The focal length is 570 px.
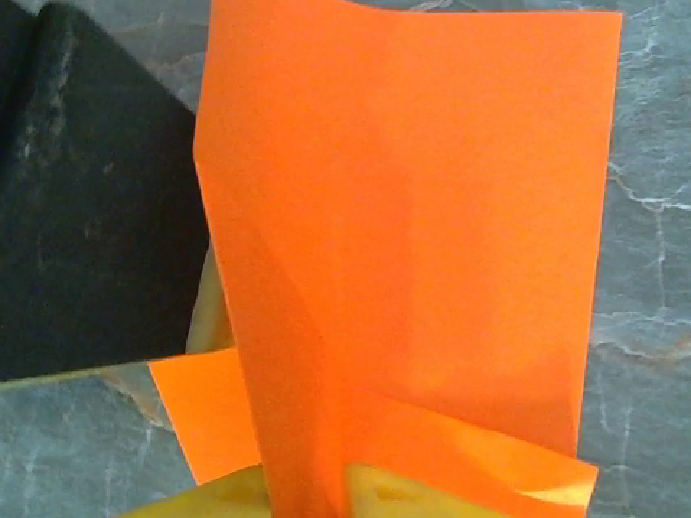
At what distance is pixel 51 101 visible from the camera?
79 mm

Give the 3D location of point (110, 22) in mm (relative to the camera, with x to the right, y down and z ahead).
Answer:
(-75, -76, 178)

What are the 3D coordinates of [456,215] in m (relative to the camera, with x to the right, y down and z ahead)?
(0.024, -0.009, 0.125)

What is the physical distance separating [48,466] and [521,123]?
0.134m

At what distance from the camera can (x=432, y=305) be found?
0.387ft

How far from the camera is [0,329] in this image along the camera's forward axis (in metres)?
0.069

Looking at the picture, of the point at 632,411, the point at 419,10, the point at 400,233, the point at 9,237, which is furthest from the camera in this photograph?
the point at 419,10

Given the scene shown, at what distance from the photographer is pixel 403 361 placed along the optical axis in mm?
115

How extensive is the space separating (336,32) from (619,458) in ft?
0.381

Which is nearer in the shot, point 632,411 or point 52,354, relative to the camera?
point 52,354

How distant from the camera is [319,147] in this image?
0.134m

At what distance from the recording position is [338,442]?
4.19 inches

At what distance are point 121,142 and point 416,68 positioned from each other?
0.267 ft

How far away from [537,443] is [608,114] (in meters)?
0.073

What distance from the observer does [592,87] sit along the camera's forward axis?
13.1 centimetres

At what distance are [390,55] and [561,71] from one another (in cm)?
4.1

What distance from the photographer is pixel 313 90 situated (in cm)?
13.9

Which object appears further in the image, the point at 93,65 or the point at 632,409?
the point at 632,409

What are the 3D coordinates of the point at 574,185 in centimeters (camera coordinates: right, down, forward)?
(4.9, -1.6, 12.3)

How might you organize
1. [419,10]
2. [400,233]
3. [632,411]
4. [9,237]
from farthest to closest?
1. [419,10]
2. [400,233]
3. [632,411]
4. [9,237]

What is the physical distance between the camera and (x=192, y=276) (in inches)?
3.48

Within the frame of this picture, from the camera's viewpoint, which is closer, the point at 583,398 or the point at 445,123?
the point at 583,398
